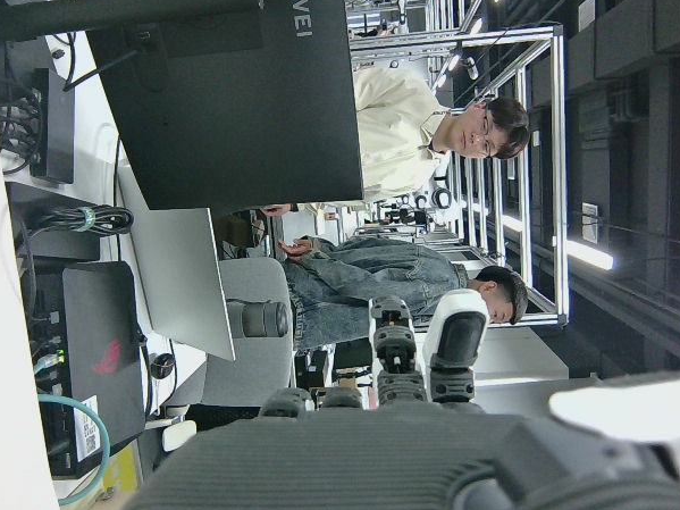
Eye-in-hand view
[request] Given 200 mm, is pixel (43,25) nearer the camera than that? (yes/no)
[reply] No.
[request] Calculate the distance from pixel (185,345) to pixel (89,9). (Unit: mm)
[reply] Looks like 660 mm.
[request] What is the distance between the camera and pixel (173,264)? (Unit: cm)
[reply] It's roughly 85.6 cm from the lens.
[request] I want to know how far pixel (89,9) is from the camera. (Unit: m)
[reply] 0.529 m or so.
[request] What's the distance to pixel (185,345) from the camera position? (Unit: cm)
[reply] Somewhere near 103.2 cm.
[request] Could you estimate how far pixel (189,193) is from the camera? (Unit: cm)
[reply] 74.3 cm or so.
